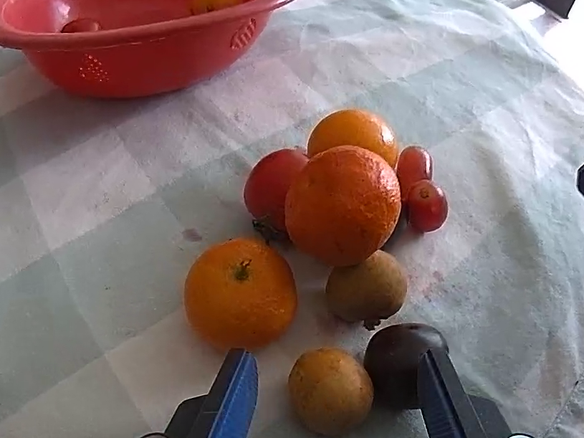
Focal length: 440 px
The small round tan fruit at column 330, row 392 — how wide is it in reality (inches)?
Around 1.0 inches.

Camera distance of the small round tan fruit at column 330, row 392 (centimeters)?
Around 12.6 centimeters.

